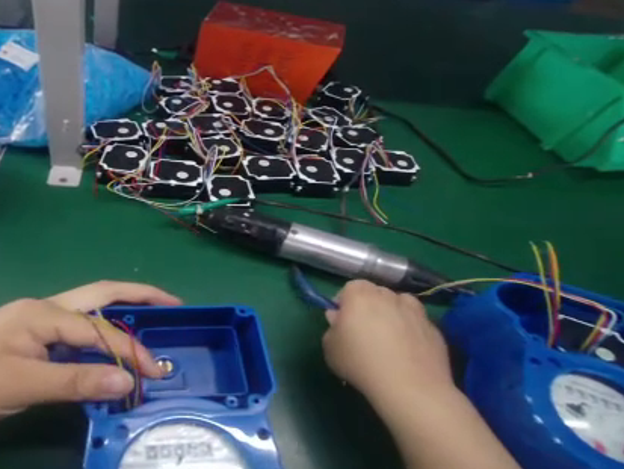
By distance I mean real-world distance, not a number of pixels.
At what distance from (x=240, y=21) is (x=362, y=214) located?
330 millimetres

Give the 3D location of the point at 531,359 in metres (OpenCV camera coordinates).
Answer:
(0.110, 0.087, 0.310)

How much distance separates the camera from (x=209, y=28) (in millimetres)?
524

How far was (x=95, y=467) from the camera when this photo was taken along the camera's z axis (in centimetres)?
18.6

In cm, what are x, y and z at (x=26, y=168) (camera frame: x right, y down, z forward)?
(-26.8, -8.4, 40.1)

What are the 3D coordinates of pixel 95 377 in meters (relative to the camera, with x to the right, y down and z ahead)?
(-0.091, 0.082, 0.193)

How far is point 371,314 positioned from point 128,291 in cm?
15.2

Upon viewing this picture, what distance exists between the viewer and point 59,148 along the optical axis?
1.273 feet

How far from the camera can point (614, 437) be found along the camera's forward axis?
0.300 meters

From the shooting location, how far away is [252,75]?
570 millimetres

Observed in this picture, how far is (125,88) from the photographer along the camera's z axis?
46.8cm

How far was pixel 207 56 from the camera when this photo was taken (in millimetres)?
551

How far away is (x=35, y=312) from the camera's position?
195 mm

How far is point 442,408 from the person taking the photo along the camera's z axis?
288mm
